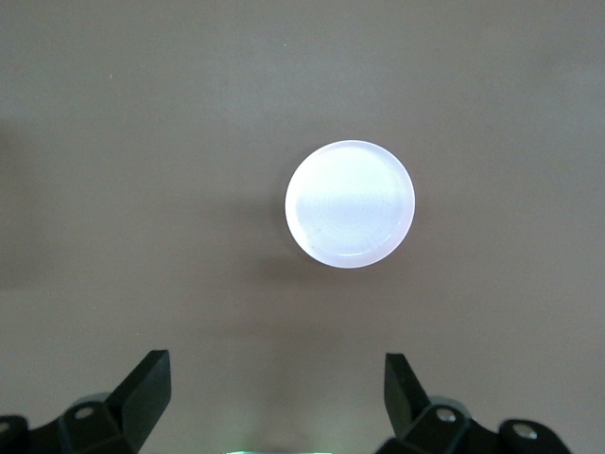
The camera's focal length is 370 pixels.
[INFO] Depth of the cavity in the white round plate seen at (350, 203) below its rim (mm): 11
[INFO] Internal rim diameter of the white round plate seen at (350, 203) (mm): 171
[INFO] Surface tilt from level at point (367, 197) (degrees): 1
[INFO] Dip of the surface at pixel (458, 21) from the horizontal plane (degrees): 0
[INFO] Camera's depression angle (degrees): 77
